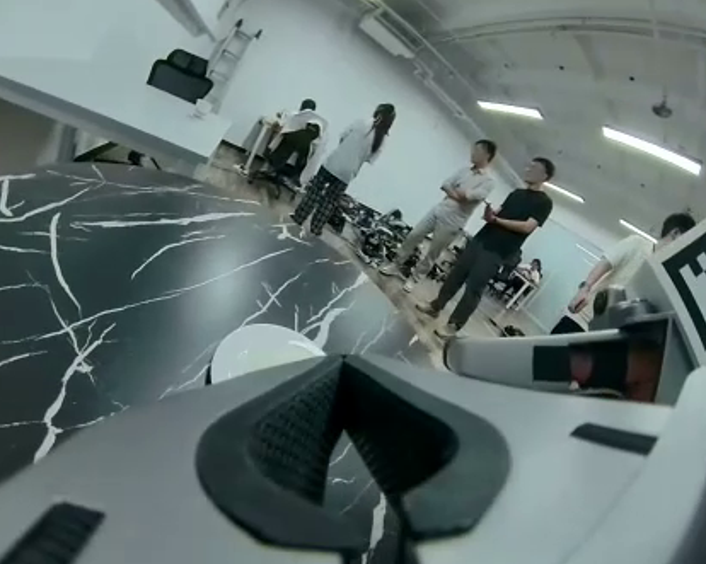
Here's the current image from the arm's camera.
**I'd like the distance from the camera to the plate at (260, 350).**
around 0.29 m

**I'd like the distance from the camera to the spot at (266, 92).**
around 3.09 m

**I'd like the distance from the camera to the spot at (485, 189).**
around 2.21 m

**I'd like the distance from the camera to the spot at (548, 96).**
around 2.90 m

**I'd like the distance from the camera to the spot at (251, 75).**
around 2.86 m

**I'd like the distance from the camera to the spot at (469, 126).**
around 4.58 m

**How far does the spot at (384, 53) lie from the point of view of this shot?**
around 3.23 m

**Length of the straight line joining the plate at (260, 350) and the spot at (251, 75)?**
around 4.27 m

